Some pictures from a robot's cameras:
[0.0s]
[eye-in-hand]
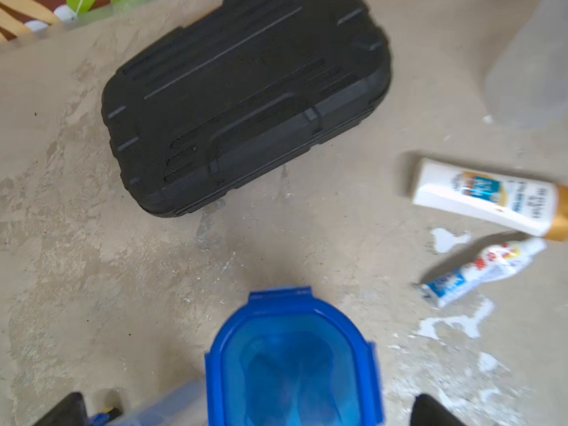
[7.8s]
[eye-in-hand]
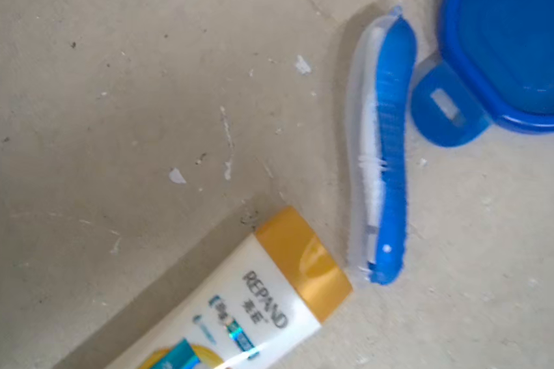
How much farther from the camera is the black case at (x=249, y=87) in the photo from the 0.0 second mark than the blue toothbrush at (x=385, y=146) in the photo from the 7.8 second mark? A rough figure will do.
0.09 metres
